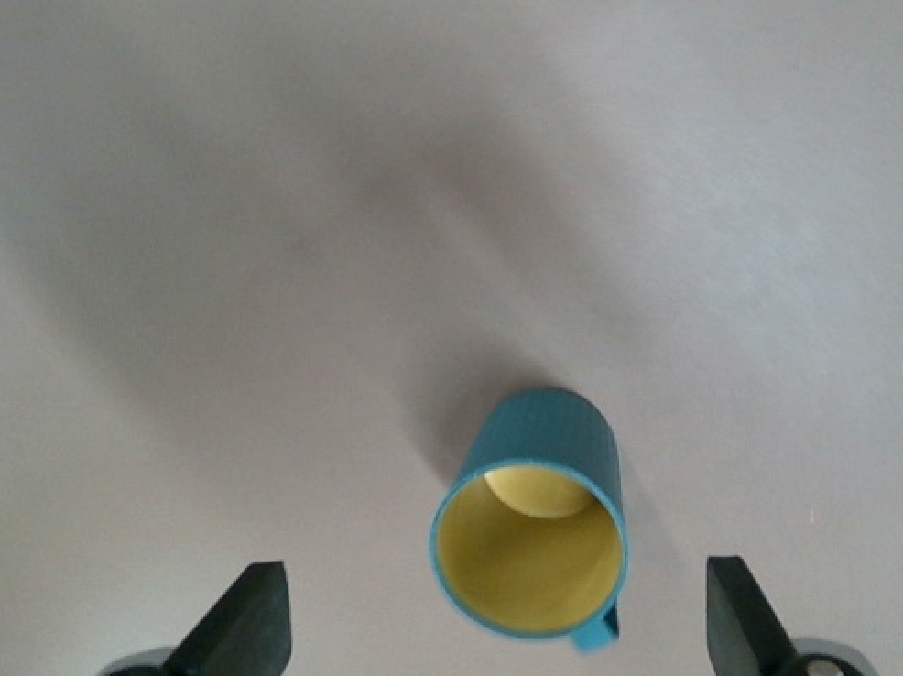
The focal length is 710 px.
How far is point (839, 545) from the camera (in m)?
0.361
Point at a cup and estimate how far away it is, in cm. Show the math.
Pixel: (530, 552)
Opposite edges: (517, 636), (551, 389)
Apparent size = √((551 − 517)² + (636 − 389)²) = 249 px
Actual size ≈ 11.1 cm
Distance from the camera = focal length × actual size ÷ apparent size = 710 × 11.1 ÷ 249 = 31.7 cm
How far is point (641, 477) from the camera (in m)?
0.364
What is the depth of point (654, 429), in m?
0.357
